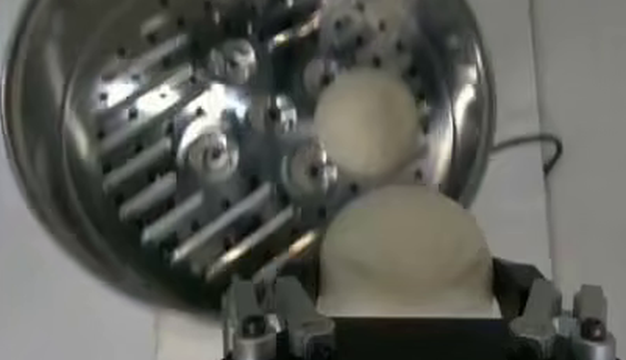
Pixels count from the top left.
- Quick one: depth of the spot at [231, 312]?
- About 6.6 inches.
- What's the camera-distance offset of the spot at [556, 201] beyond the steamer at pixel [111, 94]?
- About 5.5 inches.
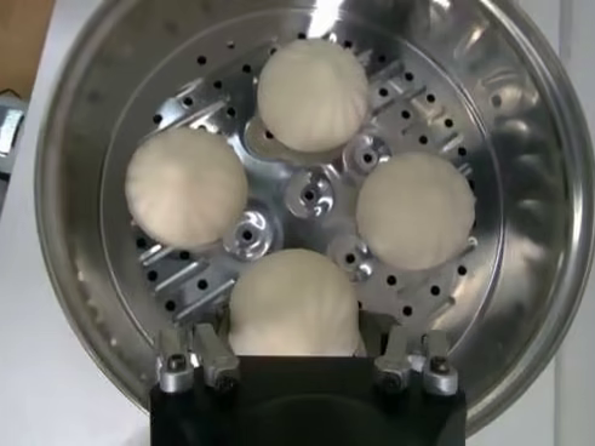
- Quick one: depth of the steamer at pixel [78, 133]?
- About 8.9 inches.
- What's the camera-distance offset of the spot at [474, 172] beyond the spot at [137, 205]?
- About 2.1 inches.
